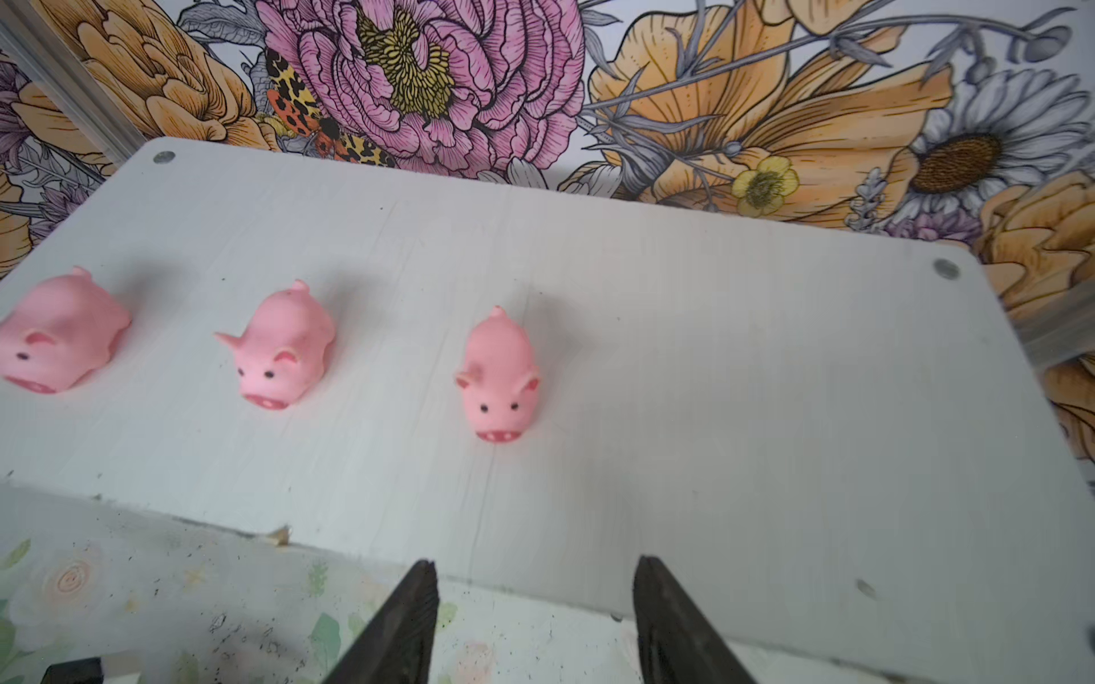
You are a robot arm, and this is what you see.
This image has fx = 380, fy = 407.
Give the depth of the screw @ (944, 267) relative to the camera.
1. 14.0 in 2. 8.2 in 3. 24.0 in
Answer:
2
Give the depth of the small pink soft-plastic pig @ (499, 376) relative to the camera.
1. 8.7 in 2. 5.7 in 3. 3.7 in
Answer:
2
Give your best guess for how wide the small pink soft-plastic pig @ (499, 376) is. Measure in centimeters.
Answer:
2.9 cm.
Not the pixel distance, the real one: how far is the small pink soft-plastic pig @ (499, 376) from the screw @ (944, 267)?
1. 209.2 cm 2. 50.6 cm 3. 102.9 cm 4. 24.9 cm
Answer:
4
